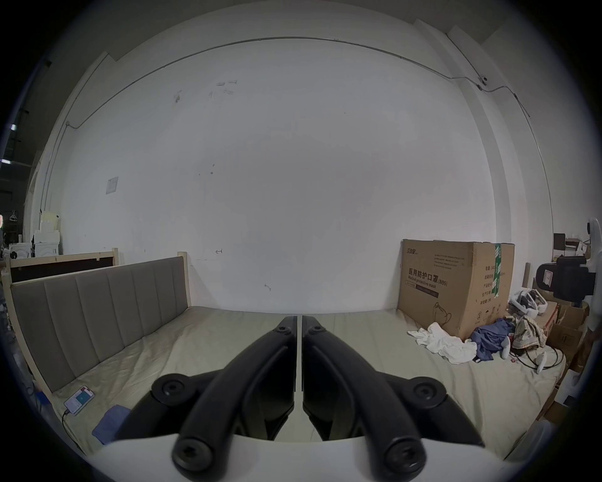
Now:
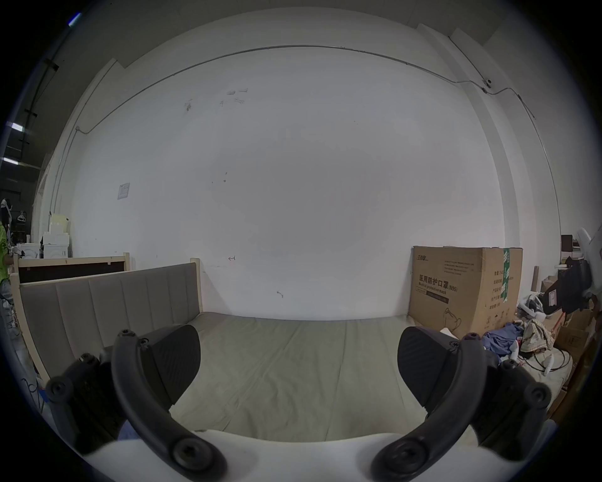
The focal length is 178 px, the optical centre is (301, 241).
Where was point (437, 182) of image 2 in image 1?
[428, 175]
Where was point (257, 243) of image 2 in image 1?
[244, 235]
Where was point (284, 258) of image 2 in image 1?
[271, 251]
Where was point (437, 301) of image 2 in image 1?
[427, 295]
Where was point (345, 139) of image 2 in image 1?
[334, 131]
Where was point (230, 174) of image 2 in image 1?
[217, 165]
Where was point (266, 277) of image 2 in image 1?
[254, 270]
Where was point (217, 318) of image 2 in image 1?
[205, 312]
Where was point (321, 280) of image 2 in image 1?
[309, 273]
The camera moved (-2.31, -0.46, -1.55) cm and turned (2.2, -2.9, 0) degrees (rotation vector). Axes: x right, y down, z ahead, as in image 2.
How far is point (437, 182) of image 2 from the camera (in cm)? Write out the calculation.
Match in image 1: (428, 175)
Lens distortion: too large to triangulate
Depth ≈ 110.4 cm
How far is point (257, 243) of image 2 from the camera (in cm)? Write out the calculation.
Match in image 1: (244, 235)
Lens distortion: small
With the camera's turn undone = (244, 235) rotated by (-2.2, 2.9, 0) degrees = (254, 242)
Disparity in x = 254 - 257 = -3 px, too small to triangulate
Depth ≈ 114.1 cm
